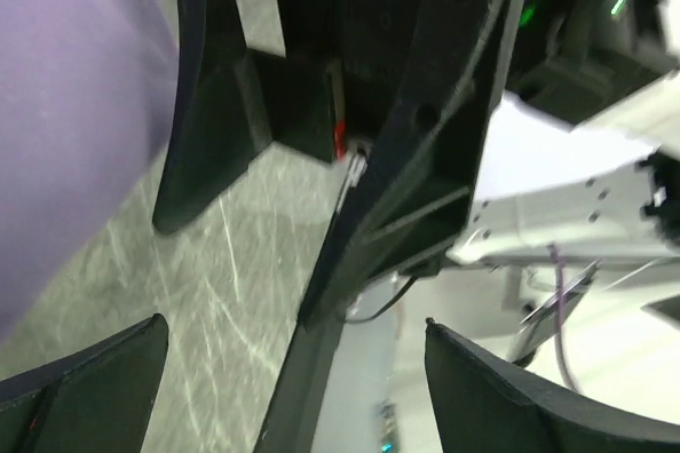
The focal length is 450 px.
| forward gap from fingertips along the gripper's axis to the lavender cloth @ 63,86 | 0.099 meters. |
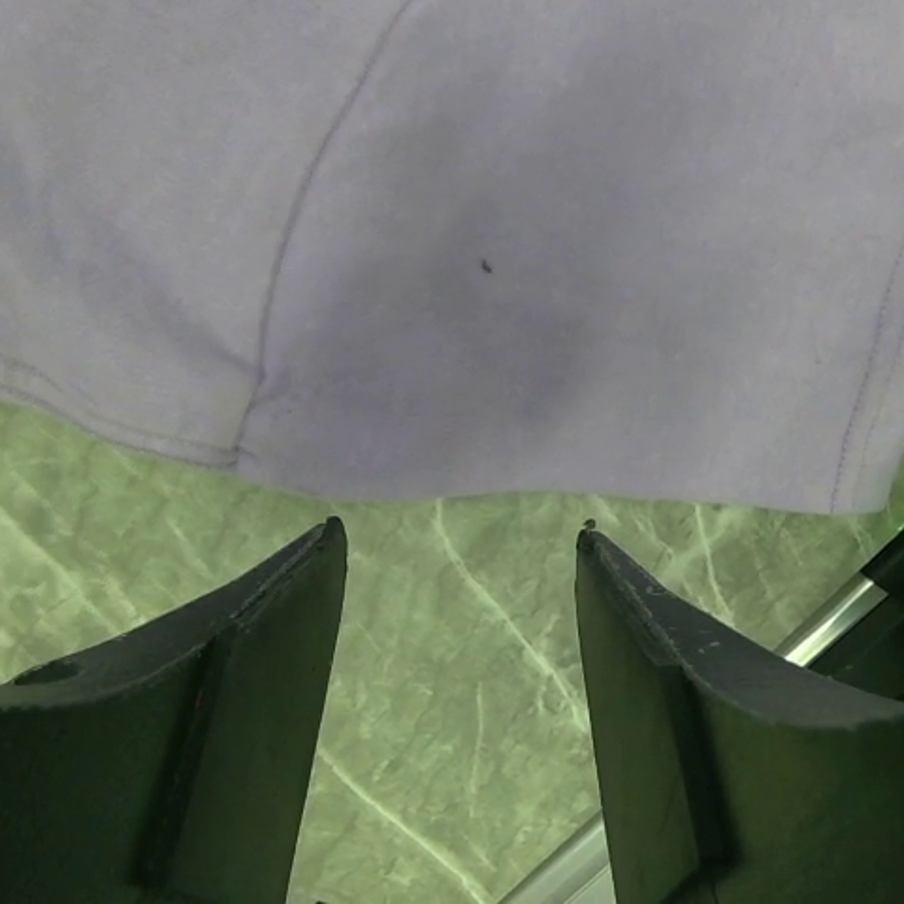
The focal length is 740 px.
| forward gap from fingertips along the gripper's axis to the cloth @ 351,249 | 0.070 meters. |
